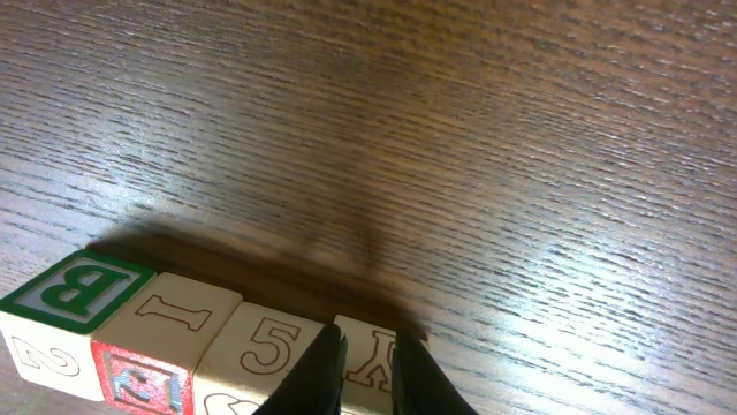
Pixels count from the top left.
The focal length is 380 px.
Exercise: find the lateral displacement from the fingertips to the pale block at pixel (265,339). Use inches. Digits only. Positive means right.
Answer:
-1.1
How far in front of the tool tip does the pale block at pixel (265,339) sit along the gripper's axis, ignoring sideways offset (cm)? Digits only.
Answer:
1.1
